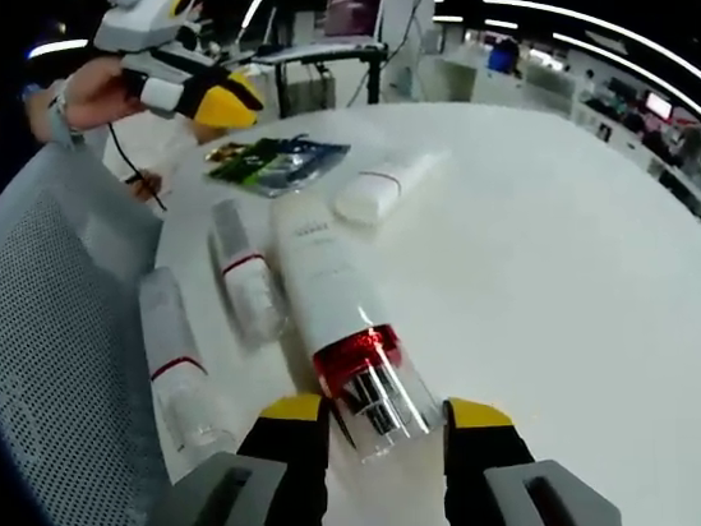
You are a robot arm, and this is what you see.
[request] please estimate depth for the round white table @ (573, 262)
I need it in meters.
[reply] 0.175 metres.
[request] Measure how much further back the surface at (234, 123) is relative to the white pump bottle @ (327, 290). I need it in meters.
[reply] 0.051 metres.
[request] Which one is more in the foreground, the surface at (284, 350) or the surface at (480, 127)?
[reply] The surface at (284, 350).
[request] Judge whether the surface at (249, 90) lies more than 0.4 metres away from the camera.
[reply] No.
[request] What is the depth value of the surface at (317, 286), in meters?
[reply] 0.120 metres.
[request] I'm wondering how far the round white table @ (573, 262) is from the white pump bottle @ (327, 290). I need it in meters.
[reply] 0.210 metres.
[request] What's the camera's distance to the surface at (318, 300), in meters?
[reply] 0.115 metres.
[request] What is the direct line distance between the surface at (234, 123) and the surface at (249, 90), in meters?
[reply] 0.061 metres.
